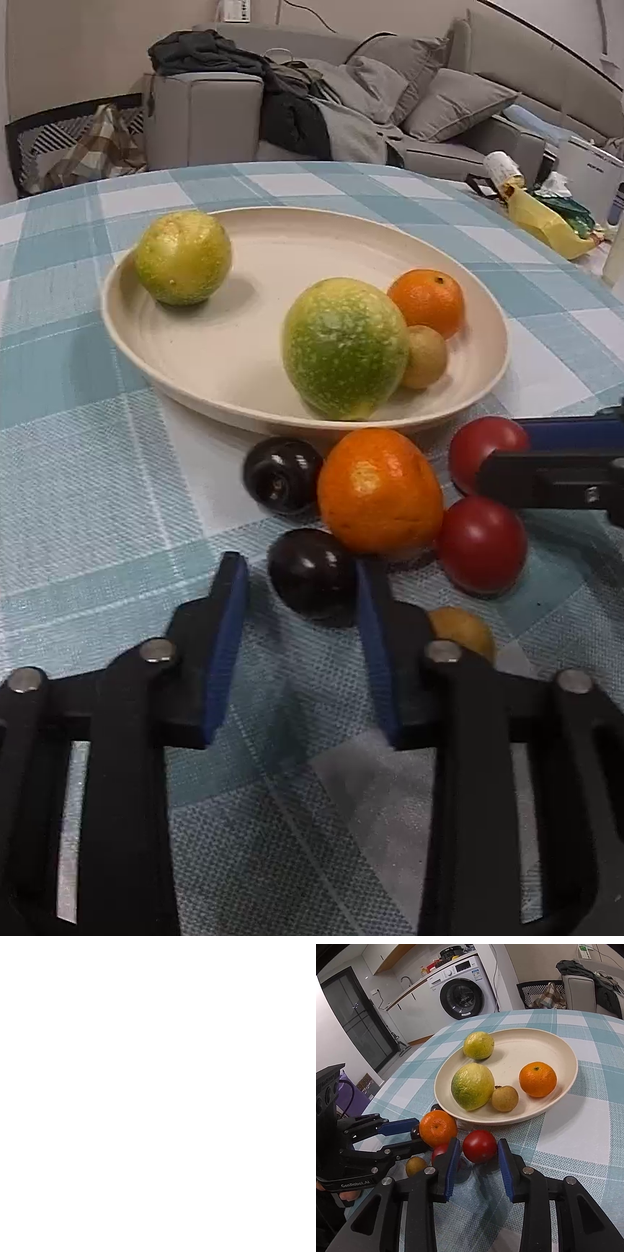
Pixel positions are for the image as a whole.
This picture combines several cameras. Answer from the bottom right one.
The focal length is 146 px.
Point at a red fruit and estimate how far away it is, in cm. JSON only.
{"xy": [480, 1146], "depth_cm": 11.8}
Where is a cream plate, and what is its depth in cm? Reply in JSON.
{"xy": [554, 1053], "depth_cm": 18.6}
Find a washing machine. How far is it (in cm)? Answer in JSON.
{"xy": [463, 997], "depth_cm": 132.0}
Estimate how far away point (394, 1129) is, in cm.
16.5
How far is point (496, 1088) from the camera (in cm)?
16.1
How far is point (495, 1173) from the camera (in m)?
0.13
